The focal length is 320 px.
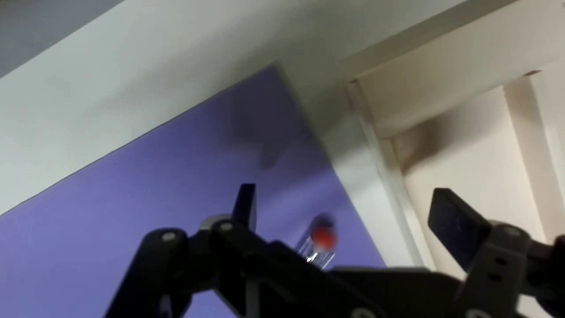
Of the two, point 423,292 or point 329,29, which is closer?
point 423,292

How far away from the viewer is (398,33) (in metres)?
0.183

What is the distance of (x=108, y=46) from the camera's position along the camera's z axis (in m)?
0.173

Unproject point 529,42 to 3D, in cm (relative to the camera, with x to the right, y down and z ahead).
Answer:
(12.6, -6.1, 16.7)

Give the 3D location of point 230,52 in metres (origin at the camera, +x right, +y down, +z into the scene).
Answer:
(-0.029, -0.059, 0.179)

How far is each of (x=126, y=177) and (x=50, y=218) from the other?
0.169ft

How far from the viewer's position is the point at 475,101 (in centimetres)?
19.0

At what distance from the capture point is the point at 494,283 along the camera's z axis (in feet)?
0.270

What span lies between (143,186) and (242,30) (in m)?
0.106

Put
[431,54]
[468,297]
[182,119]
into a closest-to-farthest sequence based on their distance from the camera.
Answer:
1. [468,297]
2. [431,54]
3. [182,119]

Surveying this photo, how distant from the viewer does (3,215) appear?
188 mm

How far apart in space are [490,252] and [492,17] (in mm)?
127

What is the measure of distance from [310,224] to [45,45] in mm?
177

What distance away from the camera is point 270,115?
18.8 cm

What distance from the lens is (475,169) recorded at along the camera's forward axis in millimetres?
201

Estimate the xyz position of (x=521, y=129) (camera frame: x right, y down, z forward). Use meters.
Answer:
(0.142, -0.018, 0.193)

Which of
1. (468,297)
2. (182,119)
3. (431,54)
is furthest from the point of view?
(182,119)

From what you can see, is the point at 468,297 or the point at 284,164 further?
the point at 284,164

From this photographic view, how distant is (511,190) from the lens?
20.6cm

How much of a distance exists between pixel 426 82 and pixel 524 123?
7.5 centimetres

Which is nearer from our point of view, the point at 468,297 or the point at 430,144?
the point at 468,297

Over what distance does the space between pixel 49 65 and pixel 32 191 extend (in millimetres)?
73

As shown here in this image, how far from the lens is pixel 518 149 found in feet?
0.655
